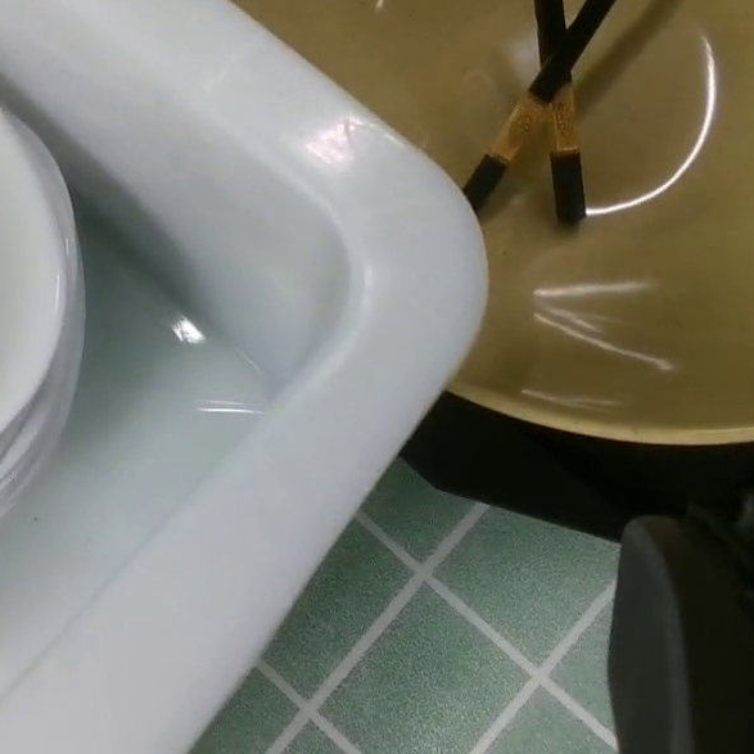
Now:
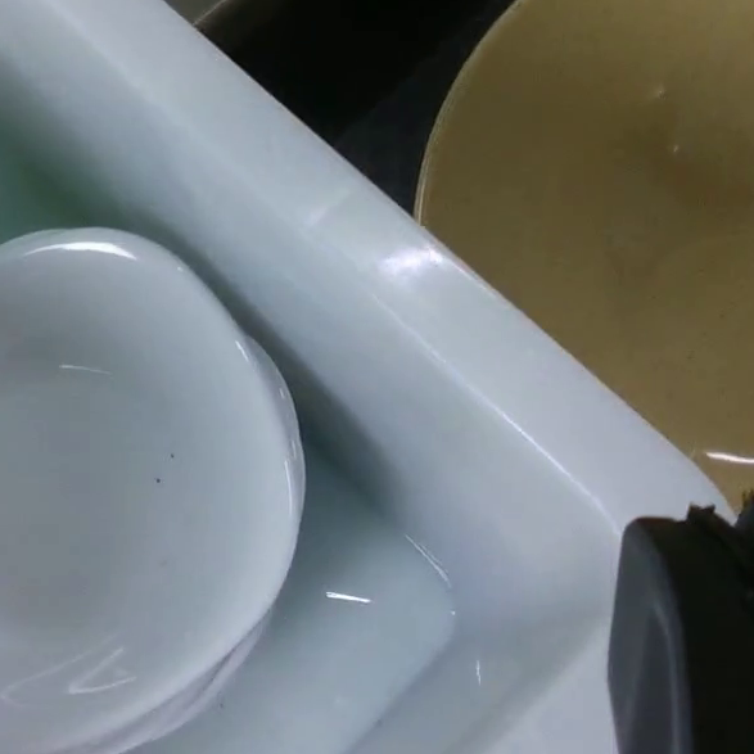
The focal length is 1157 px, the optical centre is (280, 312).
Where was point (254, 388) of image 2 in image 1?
[13, 165]
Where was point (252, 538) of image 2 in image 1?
[19, 321]
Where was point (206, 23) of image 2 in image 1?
out of view
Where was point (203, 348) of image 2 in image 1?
out of view
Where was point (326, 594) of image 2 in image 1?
[138, 396]
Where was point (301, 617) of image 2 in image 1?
[113, 421]
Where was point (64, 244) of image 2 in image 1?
out of view
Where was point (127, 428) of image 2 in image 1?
out of view
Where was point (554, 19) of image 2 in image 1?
out of view
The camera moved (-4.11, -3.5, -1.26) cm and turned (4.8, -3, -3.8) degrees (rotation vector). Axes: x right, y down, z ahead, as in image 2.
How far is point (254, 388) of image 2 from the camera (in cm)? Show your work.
In image 1: (13, 165)
Lens distortion: small
Without the rotation = (13, 165) rotated by (-4.8, 3, 3.8) degrees = (85, 249)
Disparity in x = 85 - 254 = -169 px
Pixels from centre = 85 - 280 = -195 px
Depth = (focal length * move right - pixels from centre * move ahead) / disparity = (1157 * (-4.11) - (-195) * (-1.26)) / (-169) = (-4755.27 - 245.7) / (-169) = -5000.97 / (-169) = 29.6 cm
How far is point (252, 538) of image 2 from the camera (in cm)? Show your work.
In image 1: (19, 321)
Lens distortion: small
Without the rotation = (19, 321) rotated by (-4.8, 3, 3.8) degrees = (78, 402)
Disparity in x = 78 - 252 = -174 px
Pixels from centre = 78 - 280 = -202 px
Depth = (focal length * move right - pixels from centre * move ahead) / disparity = (1157 * (-4.11) - (-202) * (-1.26)) / (-174) = (-4755.27 - 254.52) / (-174) = -5009.79 / (-174) = 28.8 cm
